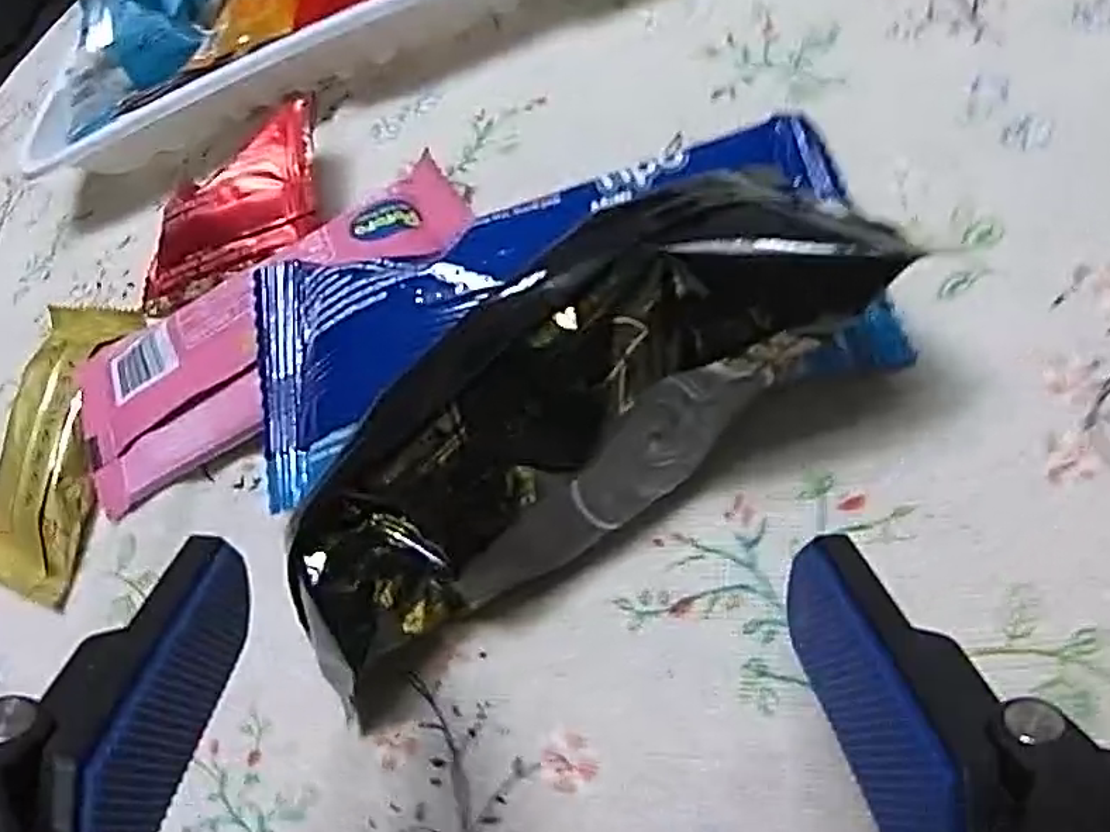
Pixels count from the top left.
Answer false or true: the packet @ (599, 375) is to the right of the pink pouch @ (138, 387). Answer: True
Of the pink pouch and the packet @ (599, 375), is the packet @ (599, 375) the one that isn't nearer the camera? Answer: No
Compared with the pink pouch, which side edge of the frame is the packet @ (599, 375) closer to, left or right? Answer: Right
